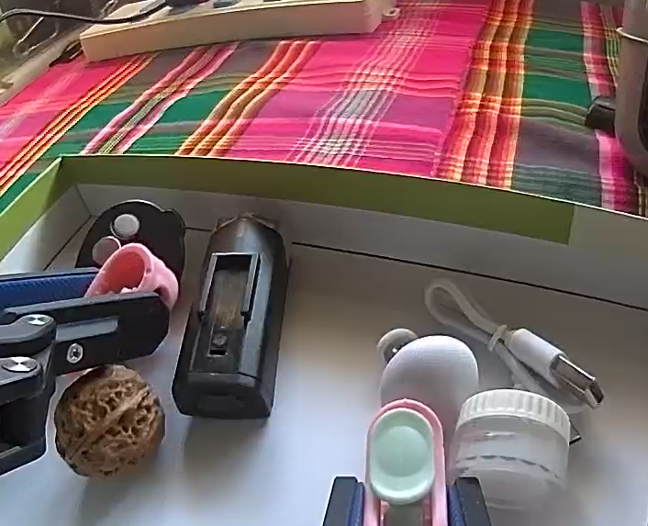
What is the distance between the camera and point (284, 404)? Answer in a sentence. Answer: Measured from the camera, point (284, 404) is 154 millimetres away.
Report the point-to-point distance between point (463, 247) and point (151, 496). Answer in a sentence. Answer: The estimated distance from point (151, 496) to point (463, 247) is 117 millimetres.
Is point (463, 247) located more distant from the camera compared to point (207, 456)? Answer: yep
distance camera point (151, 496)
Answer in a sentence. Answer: Point (151, 496) is at a depth of 141 millimetres.
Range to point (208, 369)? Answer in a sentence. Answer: The camera is separated from point (208, 369) by 144 millimetres.
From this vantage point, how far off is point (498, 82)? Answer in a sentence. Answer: The camera's distance to point (498, 82) comes out to 282 millimetres.
